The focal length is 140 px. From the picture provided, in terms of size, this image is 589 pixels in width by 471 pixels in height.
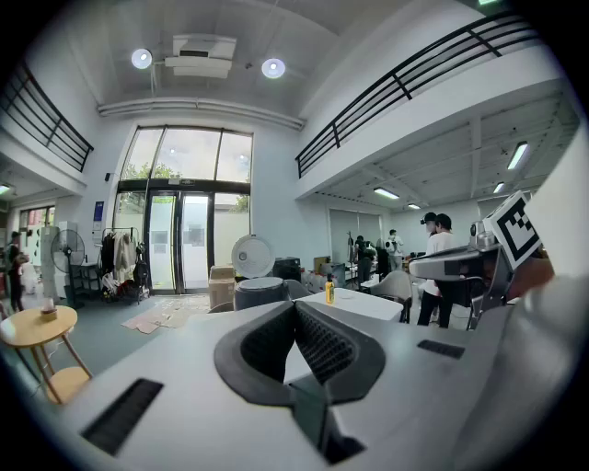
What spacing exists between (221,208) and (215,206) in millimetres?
174

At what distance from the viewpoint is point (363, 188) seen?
4.46 metres

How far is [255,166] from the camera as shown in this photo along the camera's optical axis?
4175 millimetres

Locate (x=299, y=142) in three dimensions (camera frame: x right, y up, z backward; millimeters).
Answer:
(215, 3685, -4985)

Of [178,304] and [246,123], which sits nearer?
[178,304]

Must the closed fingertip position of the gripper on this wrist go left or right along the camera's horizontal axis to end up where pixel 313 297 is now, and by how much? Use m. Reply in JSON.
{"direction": "right", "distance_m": 0.162}

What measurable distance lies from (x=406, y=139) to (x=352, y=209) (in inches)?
183.87

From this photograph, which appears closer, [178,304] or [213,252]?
[178,304]

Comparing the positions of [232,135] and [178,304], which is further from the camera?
[232,135]

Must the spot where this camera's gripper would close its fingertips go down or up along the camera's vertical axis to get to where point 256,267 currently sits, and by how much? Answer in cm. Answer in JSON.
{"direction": "down", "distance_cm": 16.4}

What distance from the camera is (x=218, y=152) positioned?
3.92 meters

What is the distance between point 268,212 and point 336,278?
9.713 ft

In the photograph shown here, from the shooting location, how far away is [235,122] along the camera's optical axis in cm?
387.6

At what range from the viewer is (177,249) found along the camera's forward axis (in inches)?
127.63

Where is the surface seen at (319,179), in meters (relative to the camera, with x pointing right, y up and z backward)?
(0.639, 1.369, -3.335)

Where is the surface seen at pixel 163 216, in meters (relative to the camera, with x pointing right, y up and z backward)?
(-3.721, 0.512, -3.123)

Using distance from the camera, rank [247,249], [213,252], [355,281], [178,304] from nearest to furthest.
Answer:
1. [247,249]
2. [178,304]
3. [213,252]
4. [355,281]

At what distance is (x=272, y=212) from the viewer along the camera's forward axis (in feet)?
14.07

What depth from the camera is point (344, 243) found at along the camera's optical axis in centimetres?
566.9

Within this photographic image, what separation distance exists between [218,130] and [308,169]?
354.5 cm

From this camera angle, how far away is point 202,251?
3566mm

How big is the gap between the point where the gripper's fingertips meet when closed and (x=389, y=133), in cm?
264.5

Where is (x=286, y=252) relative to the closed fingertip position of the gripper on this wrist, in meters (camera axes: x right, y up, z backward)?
(-0.243, -0.512, -4.251)

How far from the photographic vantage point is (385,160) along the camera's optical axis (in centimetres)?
276.7

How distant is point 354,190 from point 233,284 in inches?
191.97

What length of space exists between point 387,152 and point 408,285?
6.737 ft

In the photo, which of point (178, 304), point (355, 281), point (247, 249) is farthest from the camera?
point (355, 281)
